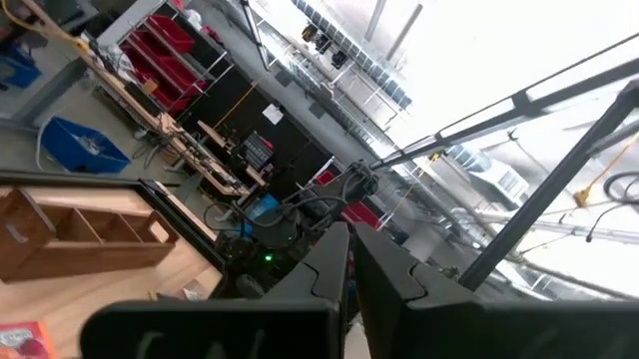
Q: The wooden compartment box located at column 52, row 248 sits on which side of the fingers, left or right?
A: left
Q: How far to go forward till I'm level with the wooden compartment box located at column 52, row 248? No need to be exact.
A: ~19 centimeters
